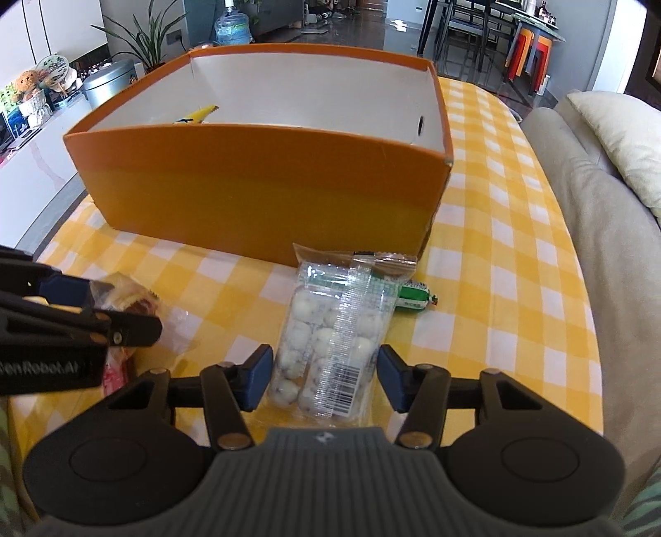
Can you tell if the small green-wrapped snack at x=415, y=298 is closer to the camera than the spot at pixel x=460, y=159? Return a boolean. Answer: true
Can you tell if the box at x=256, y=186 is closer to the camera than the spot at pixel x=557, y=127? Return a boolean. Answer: true
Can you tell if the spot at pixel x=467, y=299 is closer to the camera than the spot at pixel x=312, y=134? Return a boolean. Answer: false
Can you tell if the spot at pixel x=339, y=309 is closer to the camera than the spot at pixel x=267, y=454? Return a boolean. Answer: false
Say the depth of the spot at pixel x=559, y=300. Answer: around 218 mm
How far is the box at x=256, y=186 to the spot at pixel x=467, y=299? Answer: around 167 mm
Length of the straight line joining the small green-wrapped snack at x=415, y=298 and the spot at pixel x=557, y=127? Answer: around 706 mm
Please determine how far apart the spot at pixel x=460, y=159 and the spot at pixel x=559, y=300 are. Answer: around 200 mm
